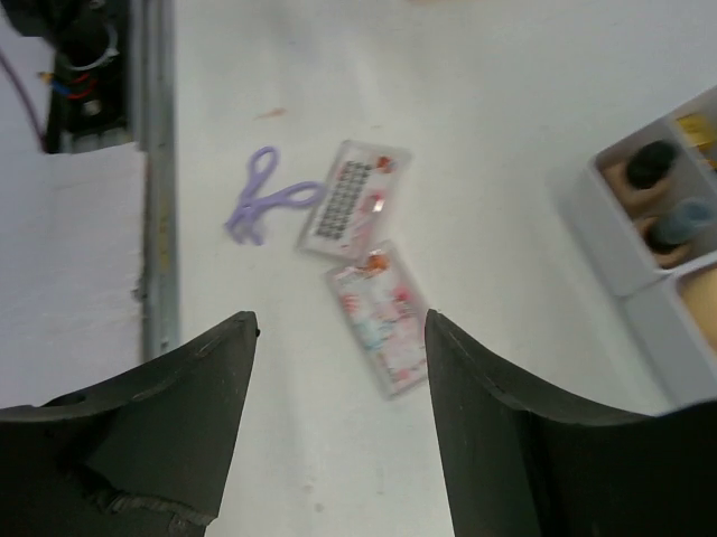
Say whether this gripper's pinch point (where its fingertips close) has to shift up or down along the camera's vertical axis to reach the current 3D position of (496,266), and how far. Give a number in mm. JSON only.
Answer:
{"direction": "up", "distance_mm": 23}

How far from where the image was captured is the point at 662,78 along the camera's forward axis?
1.210ft

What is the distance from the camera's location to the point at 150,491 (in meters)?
0.08

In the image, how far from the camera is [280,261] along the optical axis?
38.5 cm

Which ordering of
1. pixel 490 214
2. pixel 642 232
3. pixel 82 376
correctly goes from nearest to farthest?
pixel 642 232 < pixel 490 214 < pixel 82 376

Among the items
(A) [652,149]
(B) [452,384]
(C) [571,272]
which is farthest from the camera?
(C) [571,272]

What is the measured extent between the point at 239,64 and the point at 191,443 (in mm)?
460

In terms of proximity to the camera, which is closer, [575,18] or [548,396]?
[548,396]

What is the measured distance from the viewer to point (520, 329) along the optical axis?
33.2 centimetres

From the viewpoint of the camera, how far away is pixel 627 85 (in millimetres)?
373

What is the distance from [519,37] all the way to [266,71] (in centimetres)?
25.1

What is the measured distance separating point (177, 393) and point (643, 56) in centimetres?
45.9

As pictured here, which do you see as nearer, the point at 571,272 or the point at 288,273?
the point at 571,272

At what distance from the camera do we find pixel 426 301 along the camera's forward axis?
1.125 ft

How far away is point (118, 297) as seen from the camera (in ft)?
1.32

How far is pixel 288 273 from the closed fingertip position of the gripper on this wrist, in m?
0.24

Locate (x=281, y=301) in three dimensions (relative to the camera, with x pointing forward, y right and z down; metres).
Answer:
(0.374, -0.066, 0.022)

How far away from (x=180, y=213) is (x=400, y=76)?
24.9 cm

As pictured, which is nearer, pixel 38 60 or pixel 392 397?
pixel 392 397

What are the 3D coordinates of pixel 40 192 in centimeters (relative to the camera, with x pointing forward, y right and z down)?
(46.2, -33.9, -8.8)

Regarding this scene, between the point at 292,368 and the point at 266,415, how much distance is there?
0.138ft

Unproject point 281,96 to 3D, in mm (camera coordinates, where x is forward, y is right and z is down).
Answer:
(438, -77, -179)

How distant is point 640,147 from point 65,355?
495 mm

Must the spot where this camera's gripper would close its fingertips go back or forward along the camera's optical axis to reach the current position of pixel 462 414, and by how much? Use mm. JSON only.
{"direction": "back", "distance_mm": 48}

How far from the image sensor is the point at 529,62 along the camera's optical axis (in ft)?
1.30

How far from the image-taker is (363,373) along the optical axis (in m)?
0.34

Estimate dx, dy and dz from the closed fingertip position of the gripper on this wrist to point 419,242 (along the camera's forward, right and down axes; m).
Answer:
(0.214, 0.056, -0.044)
